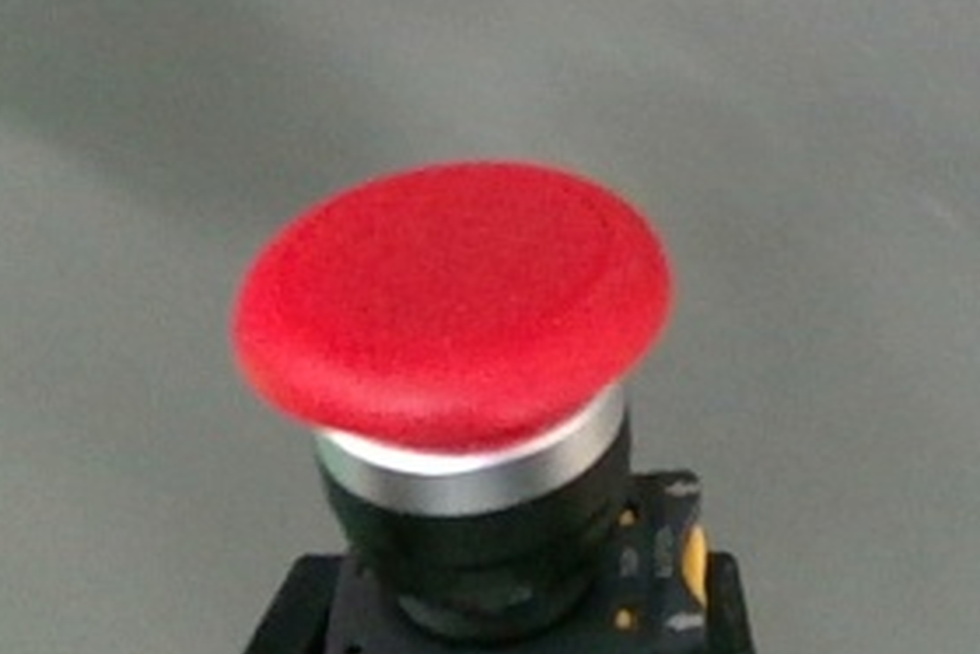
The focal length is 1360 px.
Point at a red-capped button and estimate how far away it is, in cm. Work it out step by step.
Pixel: (446, 309)
Edges: (239, 307), (666, 307)
Apparent size = 666 − 239 = 427 px
Real size ≈ 3.8 cm
Depth = focal length × real size / apparent size = 1360 × 3.8 / 427 = 12.1 cm
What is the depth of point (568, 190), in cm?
13.5
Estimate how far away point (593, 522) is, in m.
0.126
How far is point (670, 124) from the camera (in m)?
0.225
